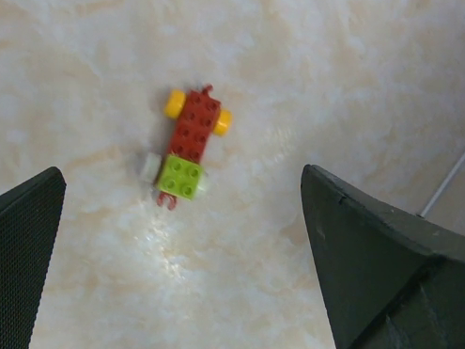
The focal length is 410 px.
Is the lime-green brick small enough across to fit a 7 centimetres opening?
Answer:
yes
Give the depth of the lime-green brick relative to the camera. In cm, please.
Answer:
approximately 34.9 centimetres
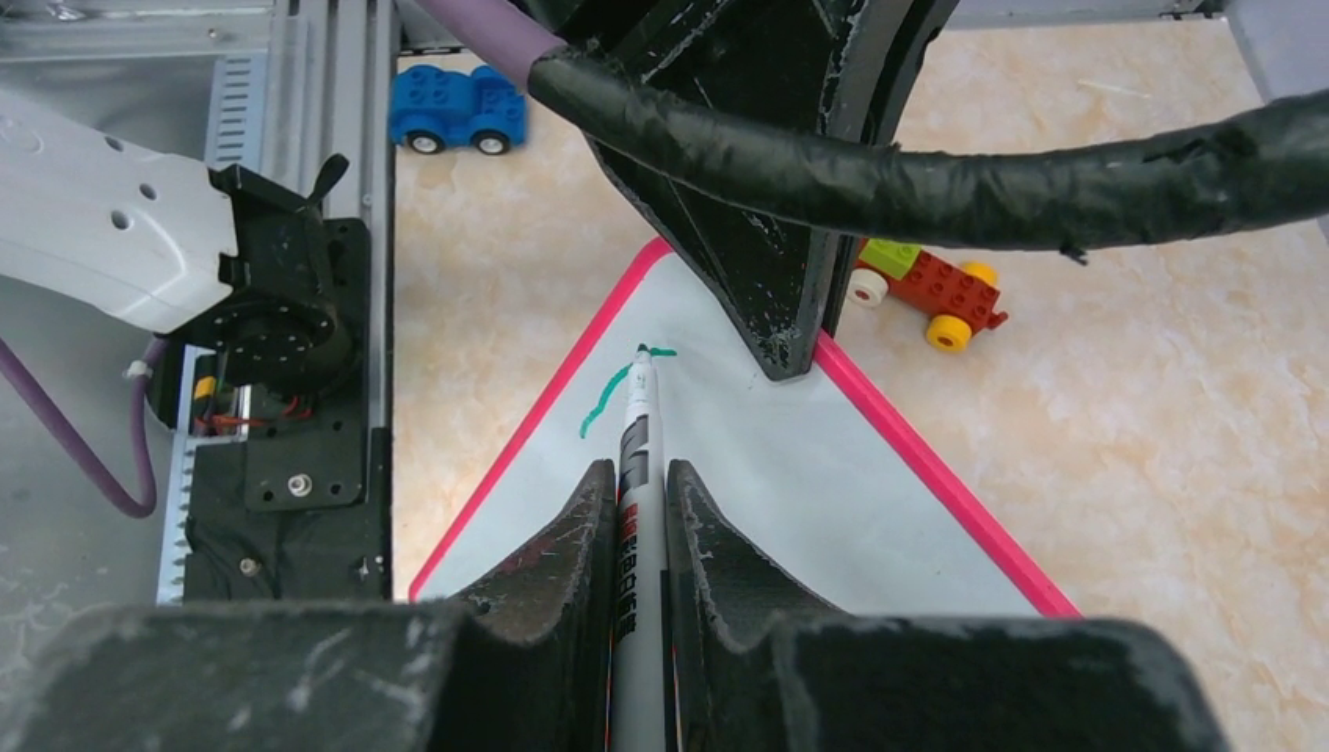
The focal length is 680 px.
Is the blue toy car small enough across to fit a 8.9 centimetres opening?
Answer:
yes
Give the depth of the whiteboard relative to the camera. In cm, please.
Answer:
approximately 17.7 centimetres
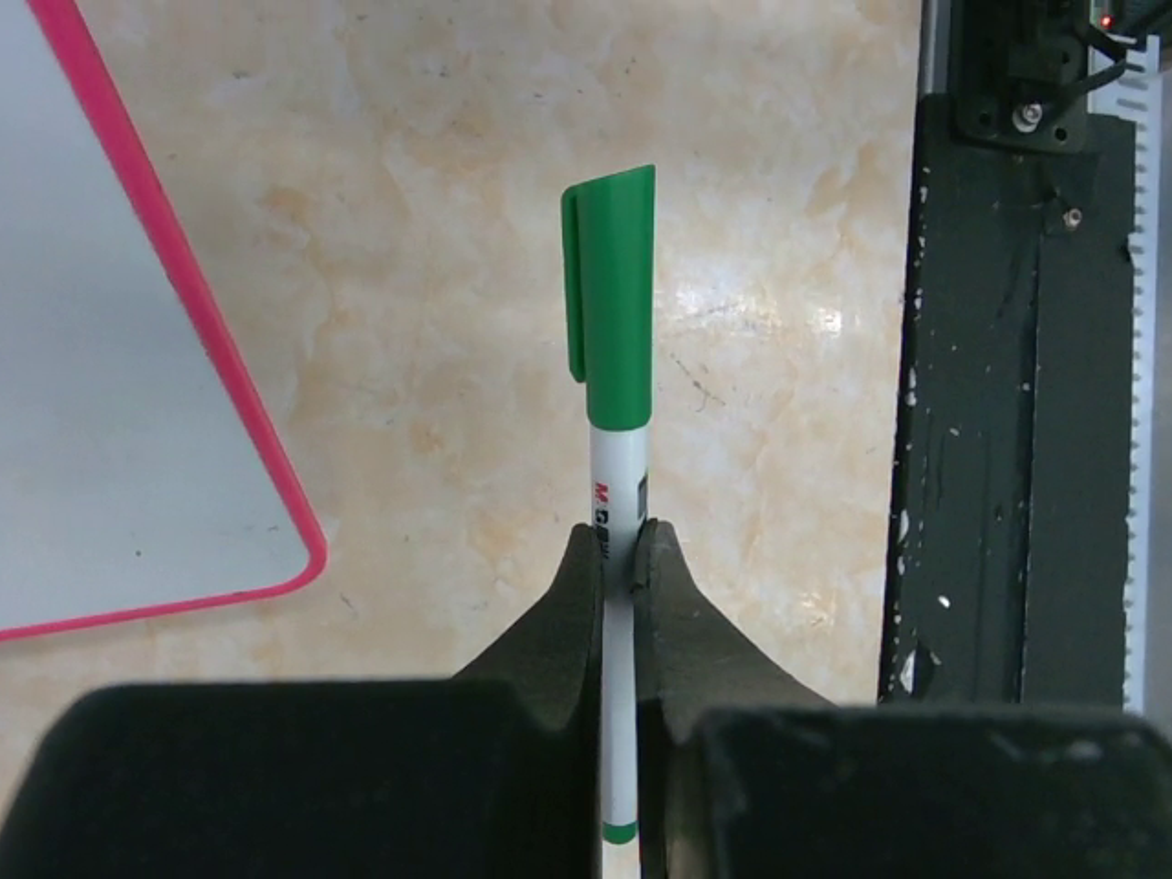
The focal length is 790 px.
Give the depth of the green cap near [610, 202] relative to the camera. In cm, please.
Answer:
approximately 11.7 centimetres
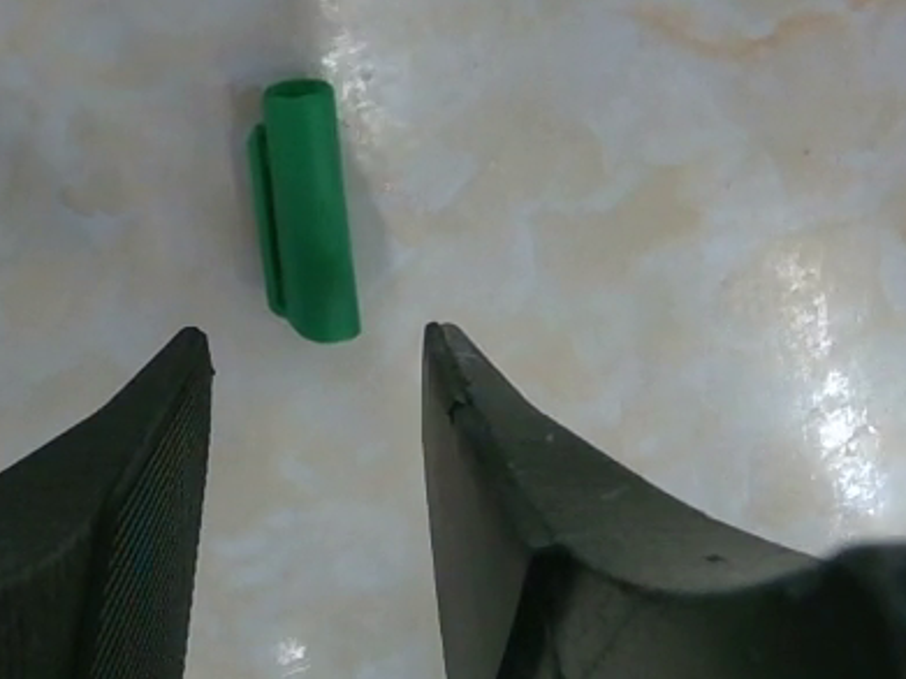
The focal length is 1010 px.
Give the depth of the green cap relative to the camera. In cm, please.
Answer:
approximately 15.0 centimetres
